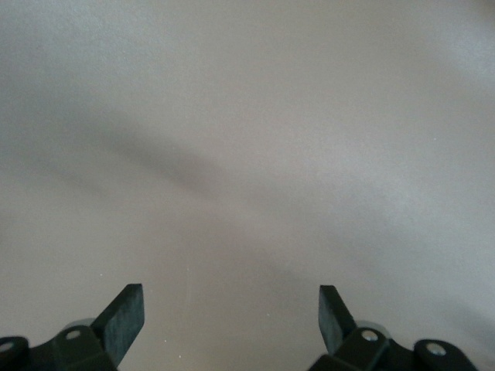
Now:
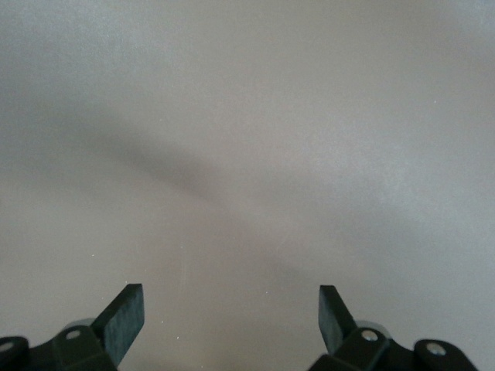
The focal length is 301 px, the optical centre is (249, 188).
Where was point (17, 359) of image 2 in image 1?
on the gripper
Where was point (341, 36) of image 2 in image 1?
[348, 76]
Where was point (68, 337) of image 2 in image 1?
on the gripper
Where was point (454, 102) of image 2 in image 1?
[453, 140]
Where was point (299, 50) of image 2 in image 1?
[309, 88]
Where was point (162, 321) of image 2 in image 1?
[165, 341]
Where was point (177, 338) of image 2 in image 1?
[179, 357]
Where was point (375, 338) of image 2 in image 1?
on the gripper
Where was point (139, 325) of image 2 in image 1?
on the gripper
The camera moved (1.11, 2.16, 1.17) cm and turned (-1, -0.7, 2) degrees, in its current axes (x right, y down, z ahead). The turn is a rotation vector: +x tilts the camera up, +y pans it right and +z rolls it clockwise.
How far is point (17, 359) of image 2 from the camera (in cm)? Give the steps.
Same point in image 1: it moves with the camera, so can't triangulate
Estimated depth ≈ 9.6 cm
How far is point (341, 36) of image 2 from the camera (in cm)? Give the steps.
Same point in image 1: (348, 76)
Lens distortion: small
Without the rotation = (348, 76) rotated by (1, 0.7, -2) degrees = (349, 66)
Parallax in y = 66 − 36 = 30 px
Pixels from centre = 66 − 188 = -122 px
Depth = (focal length × move down − pixels from centre × move ahead) ÷ parallax = (301 × 2.16 − (-122) × 1.17) ÷ 30 = (650.16 − (-142.74)) ÷ 30 = 792.9 ÷ 30 = 26.4 cm
